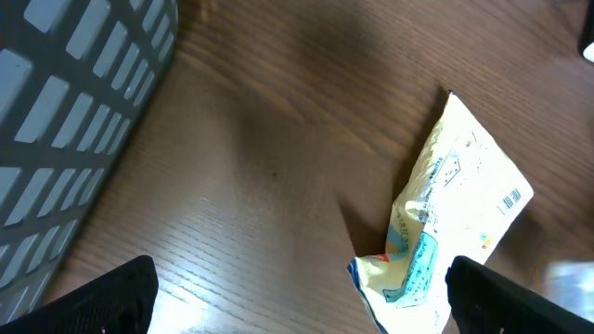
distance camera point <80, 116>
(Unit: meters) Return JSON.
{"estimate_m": 0.136}
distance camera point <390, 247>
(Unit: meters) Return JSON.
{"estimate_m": 0.260}
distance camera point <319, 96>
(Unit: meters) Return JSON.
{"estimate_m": 0.277}
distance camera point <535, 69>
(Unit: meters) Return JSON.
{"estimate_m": 0.323}
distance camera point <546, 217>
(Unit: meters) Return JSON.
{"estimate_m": 0.315}
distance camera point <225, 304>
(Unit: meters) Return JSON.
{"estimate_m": 0.252}
